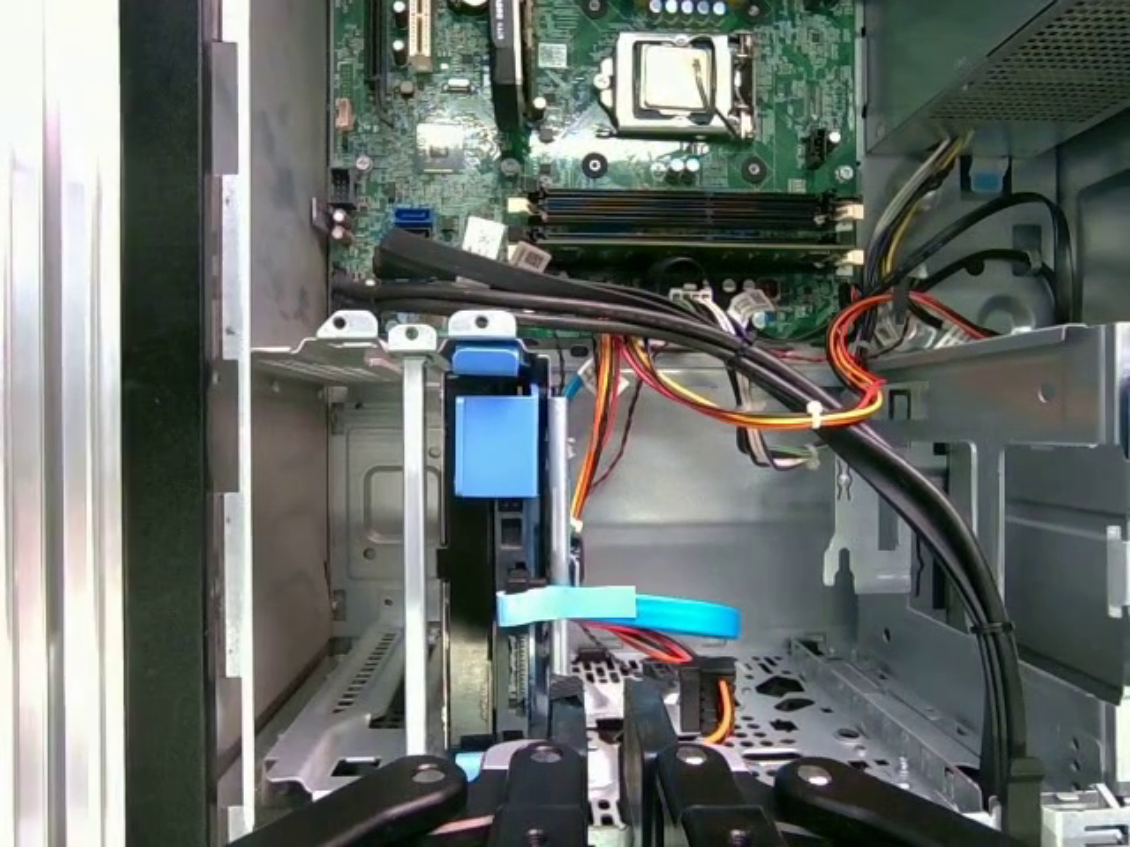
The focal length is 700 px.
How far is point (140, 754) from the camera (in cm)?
15.9
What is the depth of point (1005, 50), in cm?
24.6
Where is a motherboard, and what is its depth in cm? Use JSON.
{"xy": [661, 142], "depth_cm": 32.5}
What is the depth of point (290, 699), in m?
0.248
